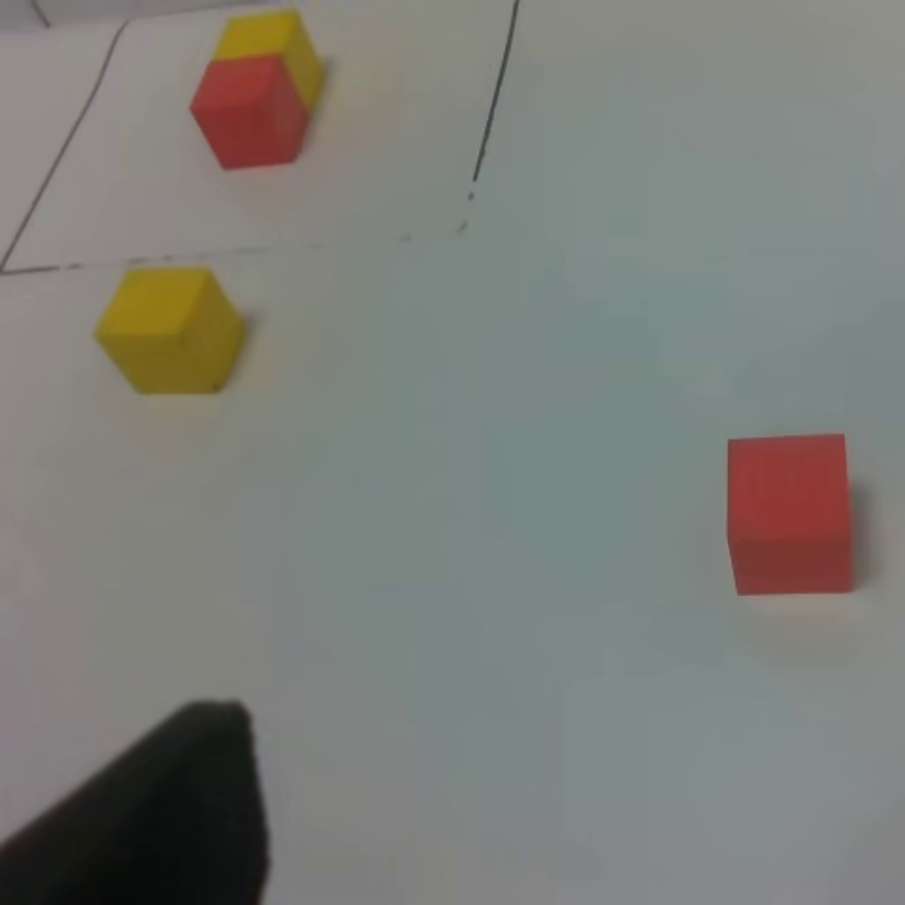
Is the straight-line distance from the robot's fingertips to the yellow cube at [170, 329] at most 96 cm? True or false?
true

Which side of the image would the yellow cube at [170, 329] move toward on its way to the red block at [789, 485], the left or the right?
right

In the direction the gripper is pointing, would moving 11 cm take the fingertips beyond the red block at [789, 485]? True or false?
false

quick one: in the image, would the yellow cube at [170, 329] go down or up to get to the red block at [789, 485]?
down

